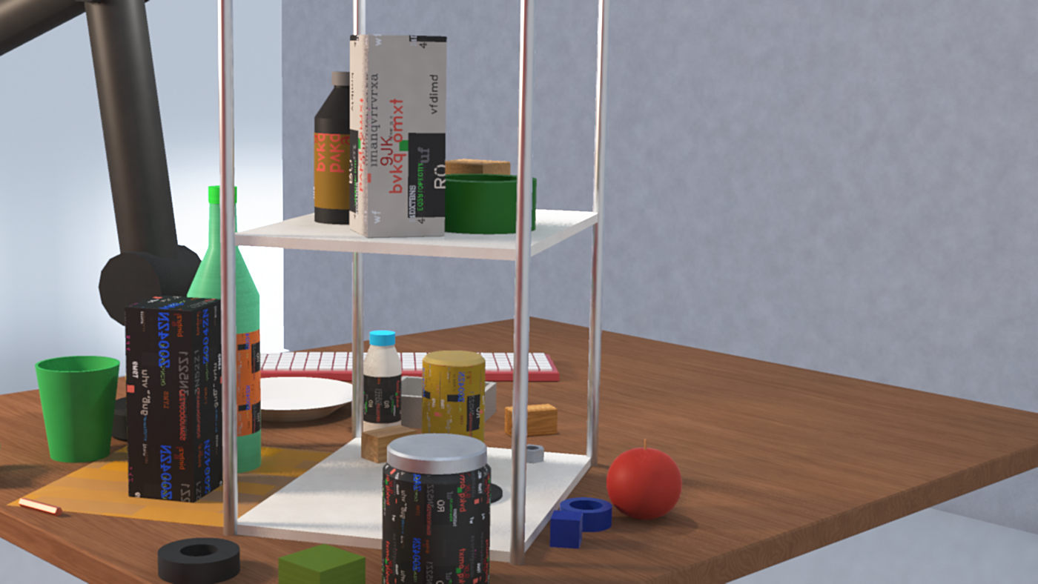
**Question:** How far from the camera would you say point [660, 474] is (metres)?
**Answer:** 1.42

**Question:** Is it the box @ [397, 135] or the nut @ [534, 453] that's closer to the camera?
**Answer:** box

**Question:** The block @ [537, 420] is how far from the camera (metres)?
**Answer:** 1.76

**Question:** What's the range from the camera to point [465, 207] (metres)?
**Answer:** 1.37

